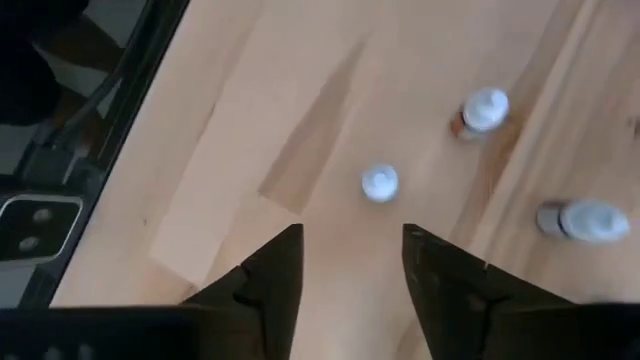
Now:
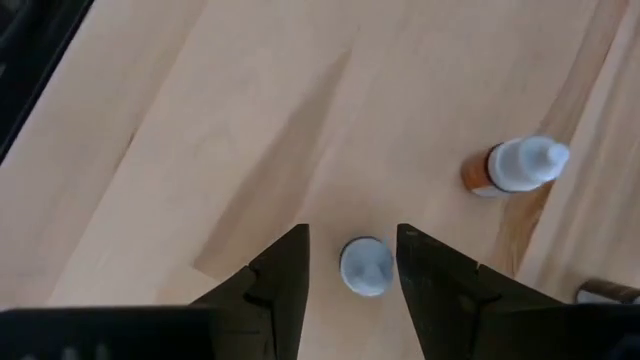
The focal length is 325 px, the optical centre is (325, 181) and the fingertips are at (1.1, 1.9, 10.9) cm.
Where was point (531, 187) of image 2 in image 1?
[493, 126]
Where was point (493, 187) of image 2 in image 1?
[468, 130]
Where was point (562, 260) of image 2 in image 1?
[527, 188]
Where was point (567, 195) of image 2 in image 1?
[534, 138]
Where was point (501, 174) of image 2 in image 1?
[469, 119]
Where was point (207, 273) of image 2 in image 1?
[269, 200]
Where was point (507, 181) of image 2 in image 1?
[476, 124]
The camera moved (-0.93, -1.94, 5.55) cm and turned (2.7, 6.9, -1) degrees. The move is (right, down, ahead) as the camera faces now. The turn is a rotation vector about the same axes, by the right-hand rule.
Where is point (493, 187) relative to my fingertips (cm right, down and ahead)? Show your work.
Same point in image 1: (468, 130)
Lens distortion: small
Corrected for the turn = (468, 130) rotated by (-2.7, -6.9, 1) degrees = (423, 150)
Shift in x = 423 − 493 = -70 px
Pixels from centre = 423 − 325 = 98 px
Depth = (focal length × move right − pixels from centre × move ahead) ÷ shift = (325 × (-0.93) − 98 × 5.55) ÷ (-70) = (-302.25 − 543.9) ÷ (-70) = -846.15 ÷ (-70) = 12.1 cm
Right of the camera = (x − centre x) × depth ÷ focal length = (493 − 325) × 12.1 ÷ 325 = 6.3 cm
Down from the camera = (y − centre y) × depth ÷ focal length = (187 − 181) × 12.1 ÷ 325 = 0.2 cm
Offset = (right, down, depth) − fingertips = (6.3, 0.2, 12.1) − (1.1, 1.9, 10.9) = (5.2, -1.7, 1.2) cm
Is that point where the fingertips would close? no
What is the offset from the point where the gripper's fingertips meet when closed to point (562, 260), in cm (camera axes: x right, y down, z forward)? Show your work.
Same point in image 1: (527, 188)
Lens distortion: small
Corrected for the turn = (527, 188) rotated by (-2.7, -6.9, 1) degrees = (476, 205)
Shift in x = 476 − 562 = -86 px
Pixels from centre = 476 − 325 = 151 px
Depth = (focal length × move right − pixels from centre × move ahead) ÷ shift = (325 × (-0.93) − 151 × 5.55) ÷ (-86) = (-302.25 − 838.05) ÷ (-86) = -1140.3 ÷ (-86) = 13.3 cm
Right of the camera = (x − centre x) × depth ÷ focal length = (562 − 325) × 13.3 ÷ 325 = 9.7 cm
Down from the camera = (y − centre y) × depth ÷ focal length = (260 − 181) × 13.3 ÷ 325 = 3.2 cm
Offset = (right, down, depth) − fingertips = (9.7, 3.2, 13.3) − (1.1, 1.9, 10.9) = (8.6, 1.3, 2.4) cm
Is that point where the fingertips would close? no
